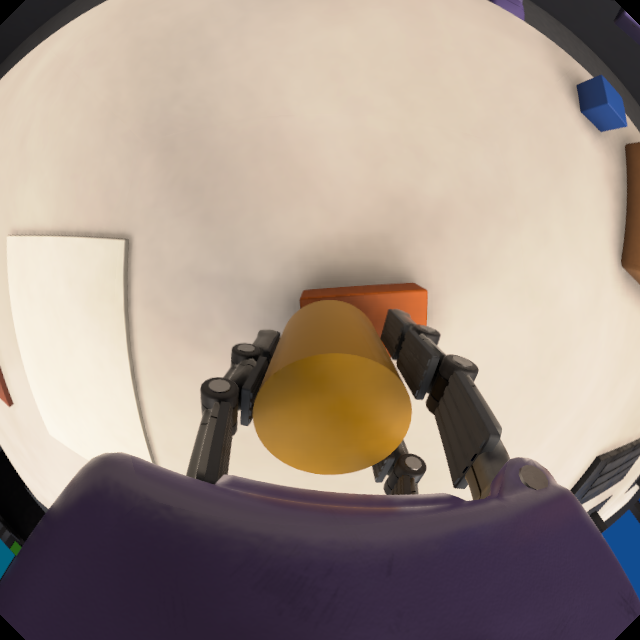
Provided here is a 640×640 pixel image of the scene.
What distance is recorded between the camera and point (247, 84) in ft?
0.49

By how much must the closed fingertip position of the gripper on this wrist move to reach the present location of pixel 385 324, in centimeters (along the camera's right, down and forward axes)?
(3.5, -2.5, 0.9)

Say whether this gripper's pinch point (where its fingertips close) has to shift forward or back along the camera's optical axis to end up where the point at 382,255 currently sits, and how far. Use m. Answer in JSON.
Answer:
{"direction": "forward", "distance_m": 0.049}

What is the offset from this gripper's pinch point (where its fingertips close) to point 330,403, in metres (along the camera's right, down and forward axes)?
(0.000, 0.004, -0.047)

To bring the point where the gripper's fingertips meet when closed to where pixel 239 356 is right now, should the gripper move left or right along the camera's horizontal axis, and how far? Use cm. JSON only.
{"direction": "left", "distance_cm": 4.2}

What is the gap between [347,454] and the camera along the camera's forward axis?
0.349 feet

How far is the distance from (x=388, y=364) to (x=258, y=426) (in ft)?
0.19

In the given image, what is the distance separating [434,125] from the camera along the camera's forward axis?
6.23 inches

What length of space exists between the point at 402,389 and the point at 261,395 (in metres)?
0.05

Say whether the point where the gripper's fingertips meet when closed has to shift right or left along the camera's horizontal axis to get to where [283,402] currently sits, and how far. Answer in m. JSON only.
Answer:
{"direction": "left", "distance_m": 0.018}

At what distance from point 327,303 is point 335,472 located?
9.6 centimetres

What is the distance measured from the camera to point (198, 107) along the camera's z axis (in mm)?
154

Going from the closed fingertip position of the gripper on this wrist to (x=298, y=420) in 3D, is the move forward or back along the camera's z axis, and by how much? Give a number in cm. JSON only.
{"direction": "back", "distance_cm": 4.4}

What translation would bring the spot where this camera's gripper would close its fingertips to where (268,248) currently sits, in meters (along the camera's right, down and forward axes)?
(-0.043, -0.083, 0.049)

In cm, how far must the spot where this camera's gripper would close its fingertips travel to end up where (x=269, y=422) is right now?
5.2

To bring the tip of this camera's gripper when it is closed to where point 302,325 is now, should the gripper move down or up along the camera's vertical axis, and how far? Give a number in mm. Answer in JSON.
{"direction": "up", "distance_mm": 25}

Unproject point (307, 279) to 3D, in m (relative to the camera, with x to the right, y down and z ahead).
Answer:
(-0.010, -0.031, 0.201)

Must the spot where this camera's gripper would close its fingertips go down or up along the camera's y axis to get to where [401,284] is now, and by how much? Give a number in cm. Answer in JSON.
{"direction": "up", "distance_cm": 5.5}

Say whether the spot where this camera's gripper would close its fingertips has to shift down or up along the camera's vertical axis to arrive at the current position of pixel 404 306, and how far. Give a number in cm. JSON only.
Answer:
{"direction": "up", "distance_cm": 3.7}

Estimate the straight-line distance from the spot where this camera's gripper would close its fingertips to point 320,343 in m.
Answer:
0.05
